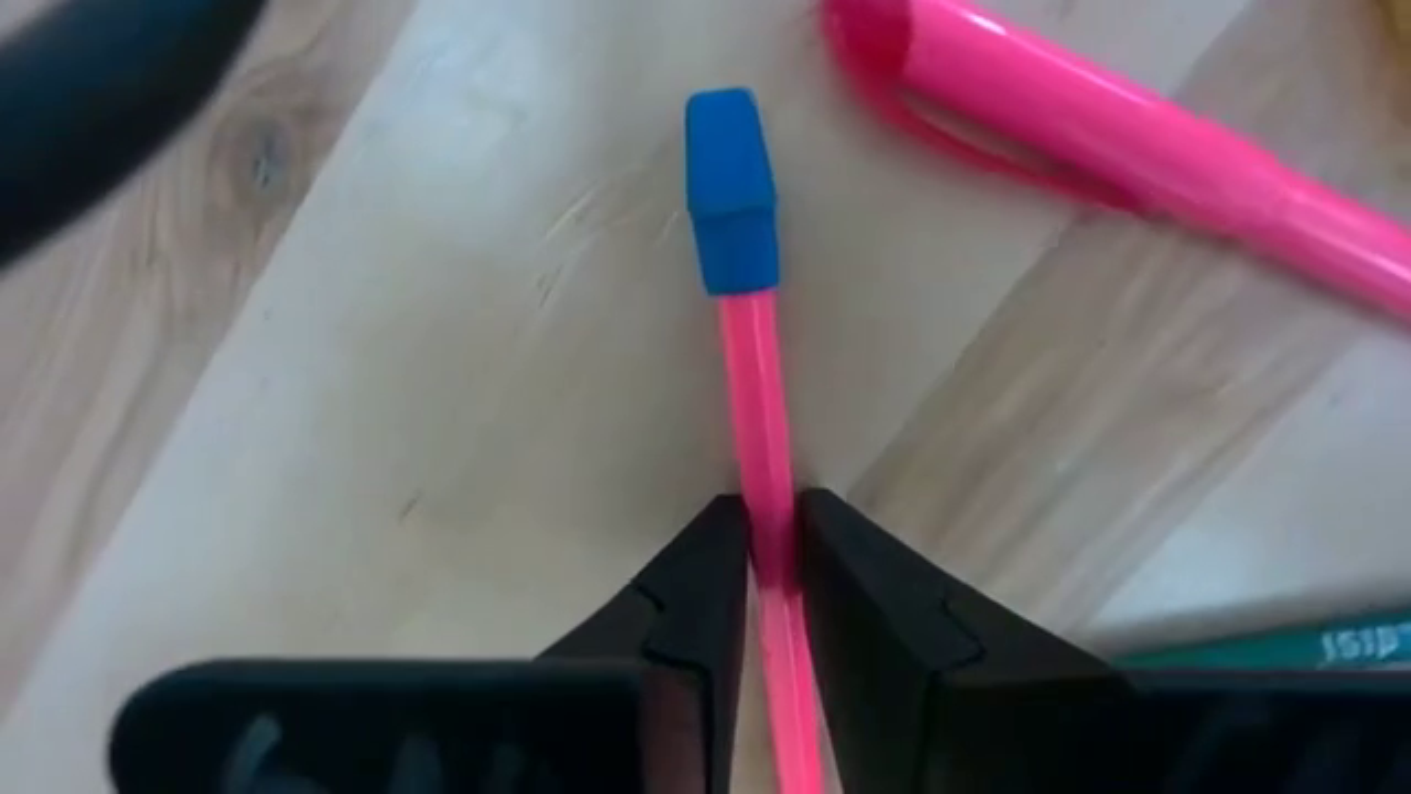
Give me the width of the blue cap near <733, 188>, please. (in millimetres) 11
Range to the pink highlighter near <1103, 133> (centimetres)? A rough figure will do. 8
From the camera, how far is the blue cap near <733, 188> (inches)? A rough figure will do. 3
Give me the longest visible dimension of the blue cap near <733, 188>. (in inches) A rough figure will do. 1
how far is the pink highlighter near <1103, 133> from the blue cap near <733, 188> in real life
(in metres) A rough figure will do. 0.04
